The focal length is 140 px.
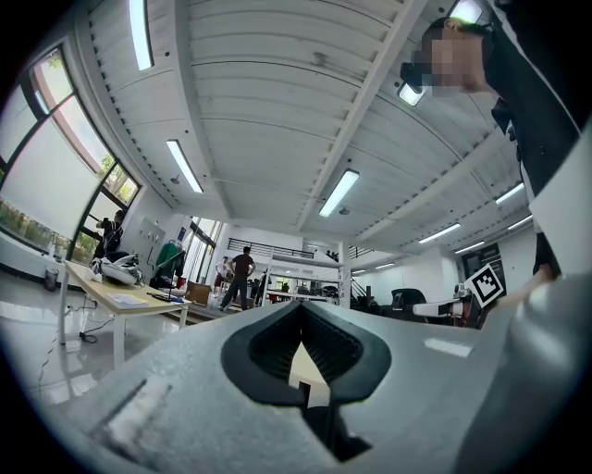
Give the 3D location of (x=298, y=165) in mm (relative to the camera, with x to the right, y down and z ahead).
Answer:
(23, -1056, 2038)

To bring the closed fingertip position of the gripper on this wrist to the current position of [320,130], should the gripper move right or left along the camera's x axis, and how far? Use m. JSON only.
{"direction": "right", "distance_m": 0.281}

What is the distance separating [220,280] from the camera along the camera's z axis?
4.93 meters

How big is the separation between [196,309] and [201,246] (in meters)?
3.42

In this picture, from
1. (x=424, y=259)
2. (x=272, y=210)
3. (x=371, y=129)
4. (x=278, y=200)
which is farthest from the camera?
(x=424, y=259)

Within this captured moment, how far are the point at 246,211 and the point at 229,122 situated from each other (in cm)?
232.0

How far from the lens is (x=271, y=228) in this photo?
12.432ft

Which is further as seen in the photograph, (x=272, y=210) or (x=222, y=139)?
(x=272, y=210)

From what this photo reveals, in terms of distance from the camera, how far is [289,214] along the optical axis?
3.42 m

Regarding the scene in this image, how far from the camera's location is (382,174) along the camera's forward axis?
1933mm

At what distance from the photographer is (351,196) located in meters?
2.55

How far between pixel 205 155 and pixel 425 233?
5.63 m

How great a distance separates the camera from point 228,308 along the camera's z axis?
319.6 centimetres

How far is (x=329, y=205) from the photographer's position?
2.32m

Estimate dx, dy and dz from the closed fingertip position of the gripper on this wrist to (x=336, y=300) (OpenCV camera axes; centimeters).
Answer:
(87.5, 145.7, 278.1)

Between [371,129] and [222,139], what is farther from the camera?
[222,139]

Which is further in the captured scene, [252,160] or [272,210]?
[272,210]

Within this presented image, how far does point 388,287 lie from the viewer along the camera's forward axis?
4913mm

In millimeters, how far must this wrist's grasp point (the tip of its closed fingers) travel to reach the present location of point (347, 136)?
1785

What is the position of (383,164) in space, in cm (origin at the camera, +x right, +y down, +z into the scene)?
(128.6, -102.5, 175.7)

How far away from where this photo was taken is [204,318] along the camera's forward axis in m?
2.36

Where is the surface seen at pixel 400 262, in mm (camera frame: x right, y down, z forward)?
(4147, 1168, 4750)

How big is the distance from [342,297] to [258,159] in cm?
336.9

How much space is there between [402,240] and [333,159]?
3.94 m

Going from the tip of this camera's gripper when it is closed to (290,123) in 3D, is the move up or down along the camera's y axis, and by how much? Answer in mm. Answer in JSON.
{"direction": "up", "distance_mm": 1381}

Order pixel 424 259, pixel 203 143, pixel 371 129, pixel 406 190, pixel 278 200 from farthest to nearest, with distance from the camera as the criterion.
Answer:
1. pixel 424 259
2. pixel 278 200
3. pixel 406 190
4. pixel 203 143
5. pixel 371 129

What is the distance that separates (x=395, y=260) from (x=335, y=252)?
268.2 cm
